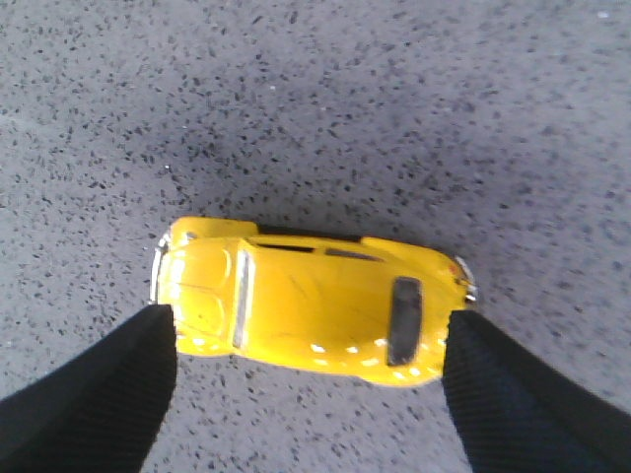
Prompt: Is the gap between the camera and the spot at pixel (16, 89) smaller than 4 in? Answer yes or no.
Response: No.

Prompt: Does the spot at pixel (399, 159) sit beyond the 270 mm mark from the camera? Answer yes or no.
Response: No.

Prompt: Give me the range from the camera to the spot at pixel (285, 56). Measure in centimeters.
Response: 18.3 cm.

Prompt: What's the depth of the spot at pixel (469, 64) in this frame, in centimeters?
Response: 17.4 cm.

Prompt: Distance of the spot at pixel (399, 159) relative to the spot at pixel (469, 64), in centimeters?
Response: 4.1 cm.

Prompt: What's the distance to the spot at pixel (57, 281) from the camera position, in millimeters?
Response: 195 mm.

